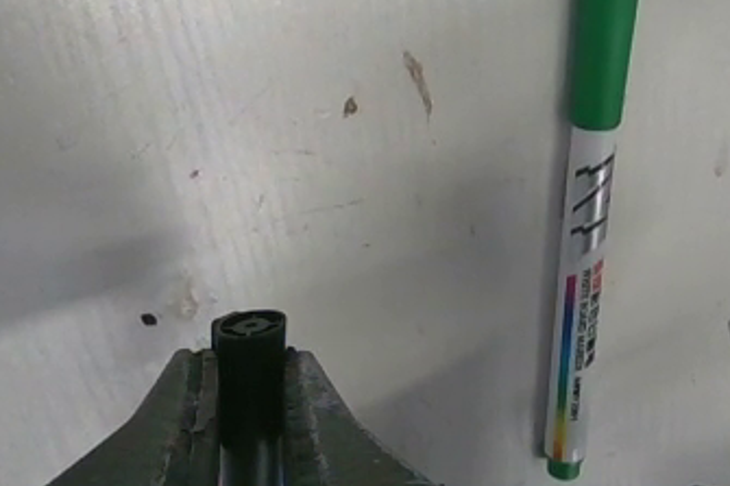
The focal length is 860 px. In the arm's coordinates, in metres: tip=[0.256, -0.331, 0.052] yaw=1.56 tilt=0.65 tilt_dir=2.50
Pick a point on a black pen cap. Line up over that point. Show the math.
Black pen cap: pixel (253, 412)
Going straight down, the gripper lands at: (190, 298)
Error right in the picture ~ -0.005 m, ignoring height (the point only appears right of the landing spot because of the viewpoint)
Error up in the picture ~ -0.001 m
Picture right, in the arm's axes = (cos(yaw), sin(yaw)) = (cos(1.56), sin(1.56)) = (0.011, 1.000)
Picture up, in the arm's axes = (-sin(yaw), cos(yaw)) = (-1.000, 0.011)
Move = error right * picture right + error up * picture up = -0.005 * (0.011, 1.000) + (-0.001) * (-1.000, 0.011) = (0.001, -0.005) m
Target = tip + move = (0.256, -0.331) + (0.001, -0.005) = (0.257, -0.336) m
Distance to move = sqrt(0.001**2 + (-0.005)**2) = 0.005 m
Lined up already (within 0.02 m)? 0.005 < 0.02, so yes
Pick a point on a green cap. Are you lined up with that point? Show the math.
Green cap: pixel (606, 33)
Going straight down, the gripper lands at: (190, 298)
Error right in the picture ~ 0.090 m
Error up in the picture ~ 0.052 m
Picture right, in the arm's axes = (cos(yaw), sin(yaw)) = (cos(1.56), sin(1.56)) = (0.011, 1.000)
Picture up, in the arm's axes = (-sin(yaw), cos(yaw)) = (-1.000, 0.011)
Move = error right * picture right + error up * picture up = 0.090 * (0.011, 1.000) + 0.052 * (-1.000, 0.011) = (-0.051, 0.091) m
Target = tip + move = (0.256, -0.331) + (-0.051, 0.091) = (0.205, -0.240) m
Distance to move = sqrt((-0.051)**2 + 0.091**2) = 0.104 m
Lined up (within 0.02 m)? 0.104 >= 0.02, so no
